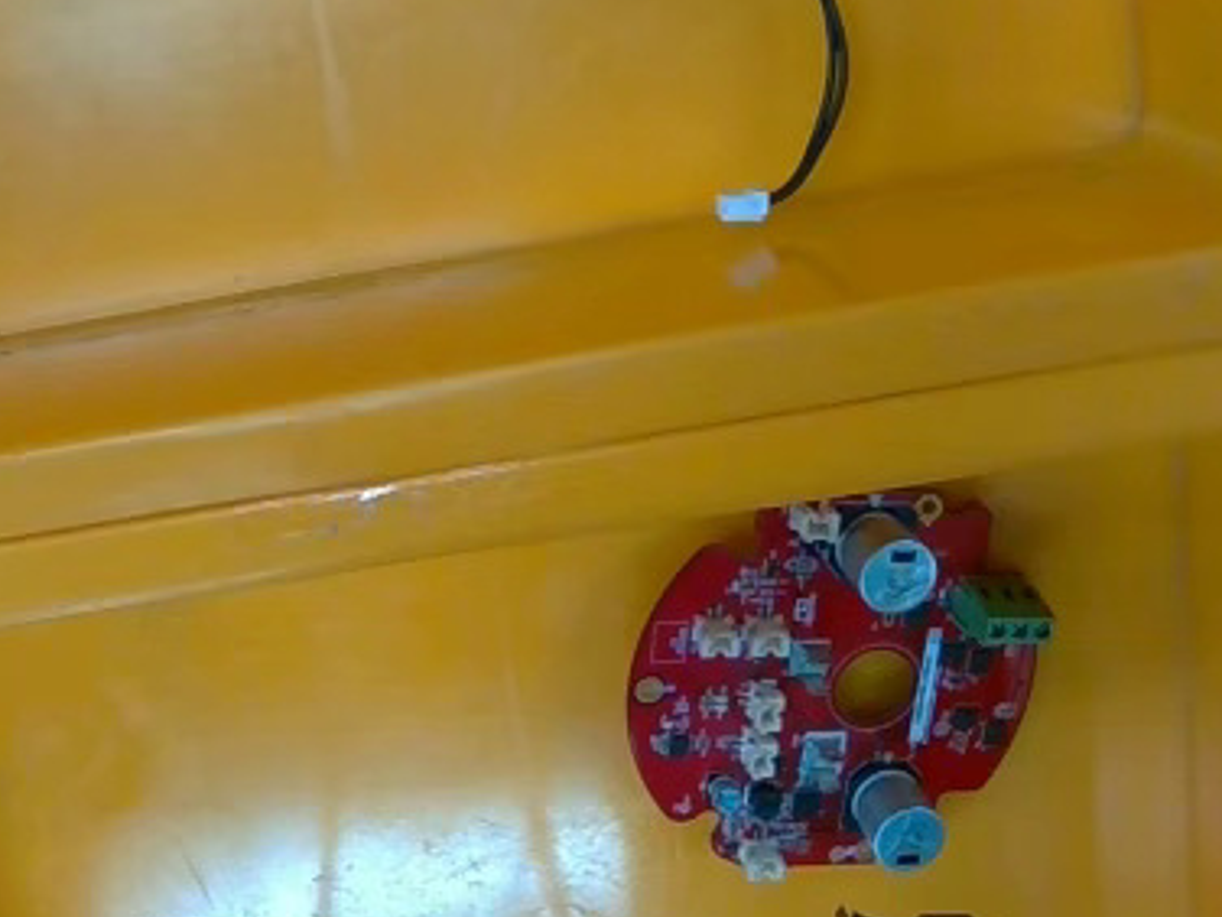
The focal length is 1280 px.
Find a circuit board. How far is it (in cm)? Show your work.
Pixel: (742, 691)
Edges: (630, 711), (1035, 653)
Span in pixels = √((1035 − 630)² + (711 − 653)²) = 409 px
True span ≈ 9.0 cm
Distance = focal length × true span ÷ span in pixels = 1280 × 9.0 ÷ 409 = 28.2 cm
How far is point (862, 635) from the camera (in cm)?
27.2
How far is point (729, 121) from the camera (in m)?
0.249
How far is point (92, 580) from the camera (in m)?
0.208
